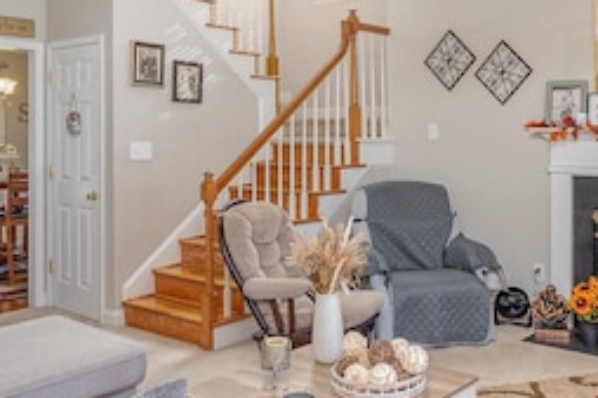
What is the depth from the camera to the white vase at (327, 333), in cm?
265.0
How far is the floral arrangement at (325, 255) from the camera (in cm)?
266.0
